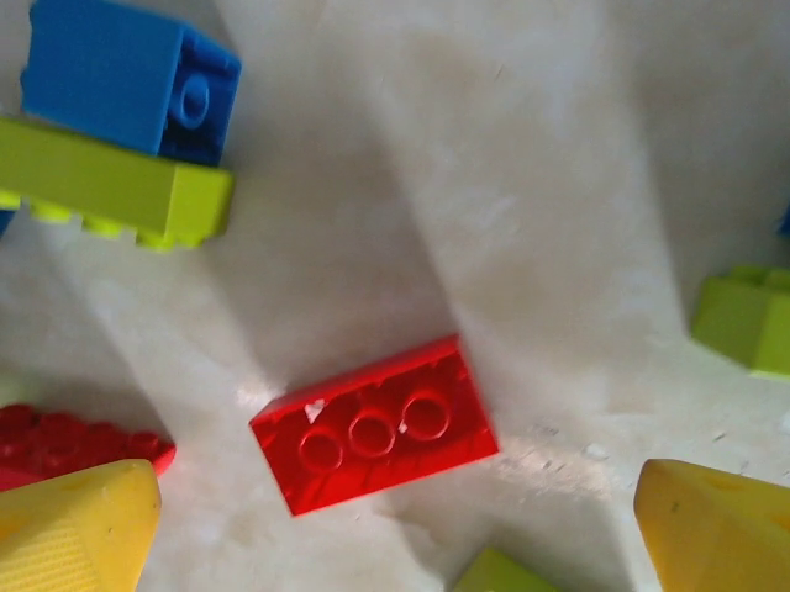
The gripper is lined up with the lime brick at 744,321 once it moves 8.3 cm right and 1.8 cm up.
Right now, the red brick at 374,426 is 4.4 cm from the gripper tips.
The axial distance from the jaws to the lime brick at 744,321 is 3.2 cm.
